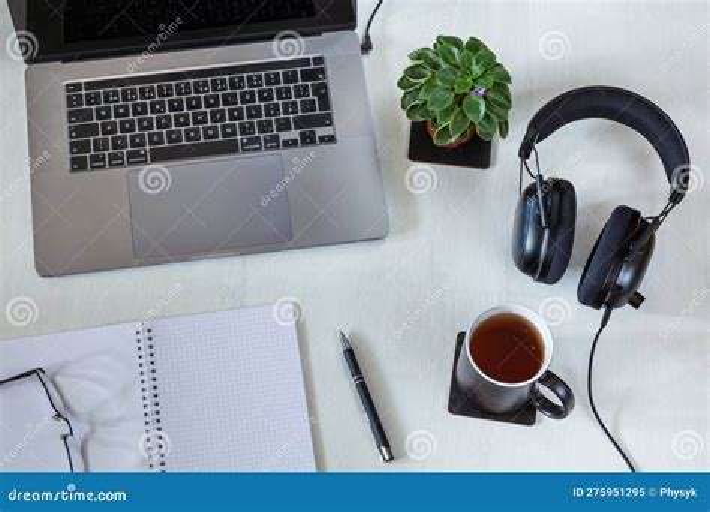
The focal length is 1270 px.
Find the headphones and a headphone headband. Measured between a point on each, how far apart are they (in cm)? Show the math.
Headphones: at (560, 201), depth ≈ 123.3 cm
Headphone headband: at (620, 114), depth ≈ 124.5 cm
Difference across the image ≈ 10.5 cm
Depth difference = 124.5 - 123.3 = 1.2 cm
Straight-line distance = √(difference across the image² + depth difference²) = √(10.5² + 1.2²) = 10.6 cm
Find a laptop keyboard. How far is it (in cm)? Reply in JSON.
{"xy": [198, 114], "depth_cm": 131.7}
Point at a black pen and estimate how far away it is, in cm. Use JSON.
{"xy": [367, 401], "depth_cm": 124.1}
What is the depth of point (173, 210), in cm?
128.9
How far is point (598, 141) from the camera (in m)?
1.34
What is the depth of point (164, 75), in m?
1.33
